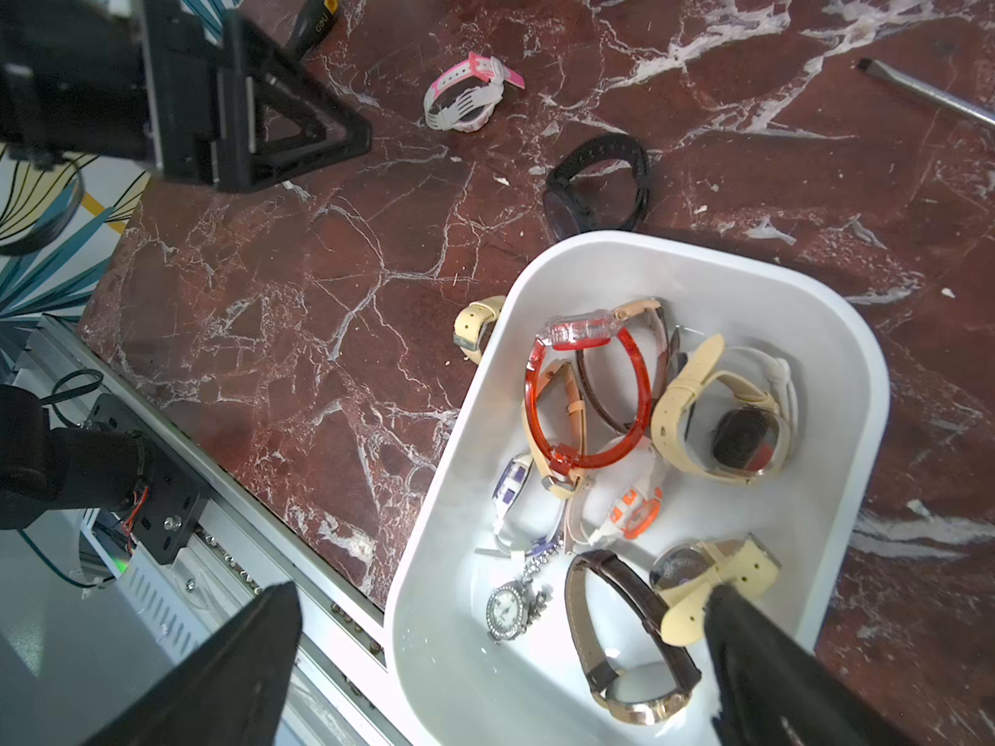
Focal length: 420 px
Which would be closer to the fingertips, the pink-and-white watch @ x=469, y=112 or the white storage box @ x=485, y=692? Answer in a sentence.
The jaws are nearer to one of the pink-and-white watch @ x=469, y=112 and the white storage box @ x=485, y=692, namely the white storage box.

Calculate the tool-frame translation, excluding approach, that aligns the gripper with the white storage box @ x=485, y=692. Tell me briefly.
You'd move 0.2 inches to the left and 6.1 inches down.

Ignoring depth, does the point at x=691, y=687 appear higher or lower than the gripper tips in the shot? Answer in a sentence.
The point at x=691, y=687 is lower in the shot.

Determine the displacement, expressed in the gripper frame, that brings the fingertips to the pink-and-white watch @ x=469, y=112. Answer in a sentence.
Shift 0.9 inches to the left, 4.2 inches up and 12.5 inches forward.

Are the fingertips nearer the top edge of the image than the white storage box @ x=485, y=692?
Yes.

